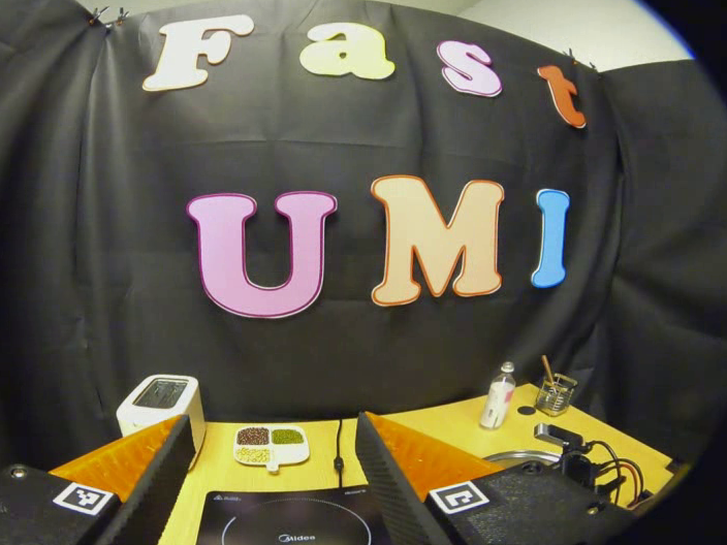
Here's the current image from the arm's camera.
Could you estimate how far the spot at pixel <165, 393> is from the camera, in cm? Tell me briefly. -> The spot at pixel <165, 393> is at a depth of 48.4 centimeters.
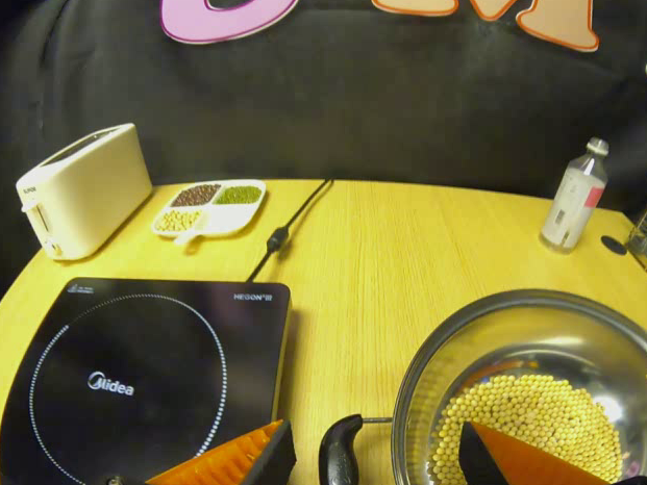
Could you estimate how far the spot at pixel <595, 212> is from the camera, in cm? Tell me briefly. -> The spot at pixel <595, 212> is at a depth of 50.0 centimeters.
